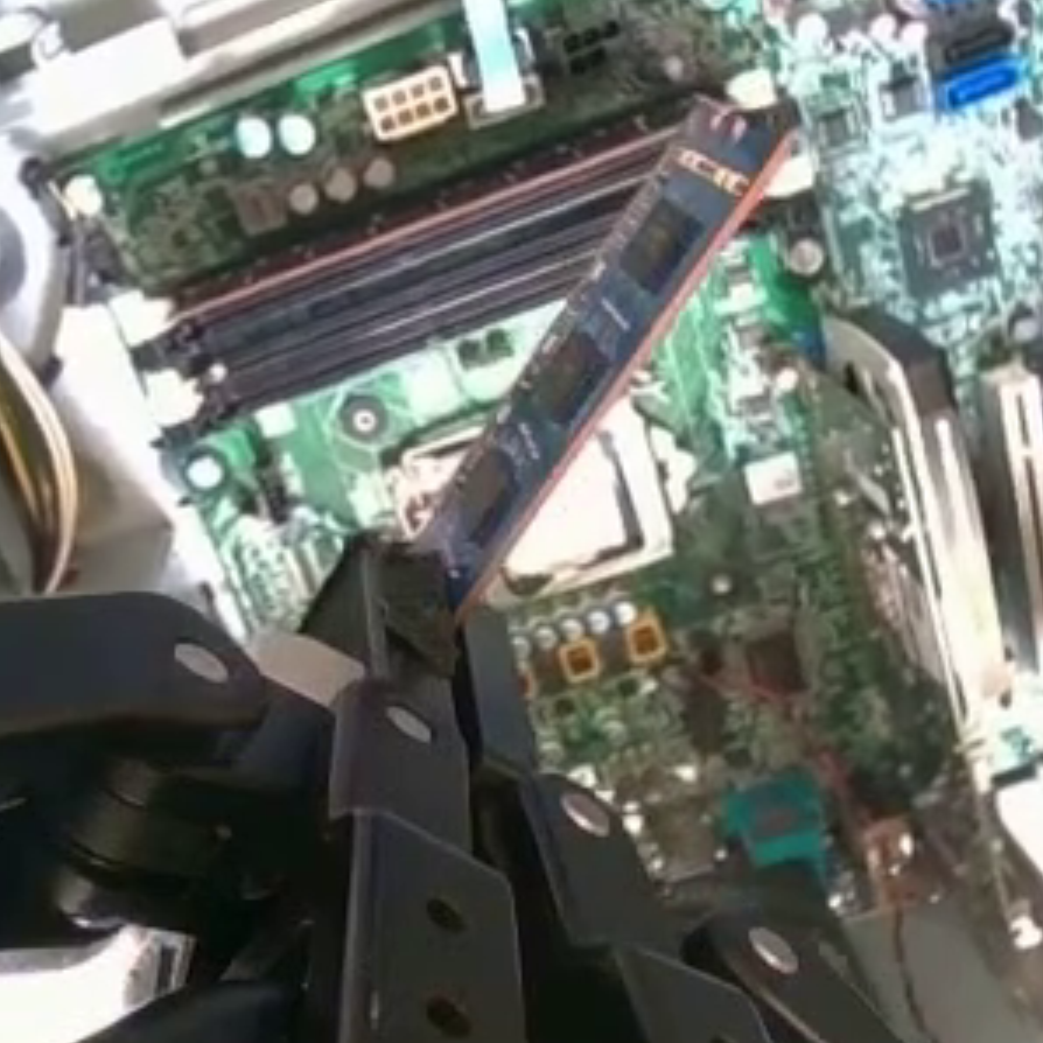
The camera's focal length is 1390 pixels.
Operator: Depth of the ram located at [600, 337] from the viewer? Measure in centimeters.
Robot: 15.1 cm.
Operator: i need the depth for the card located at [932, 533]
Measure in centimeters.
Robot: 29.2 cm.
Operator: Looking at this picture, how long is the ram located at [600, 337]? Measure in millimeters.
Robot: 58 mm.
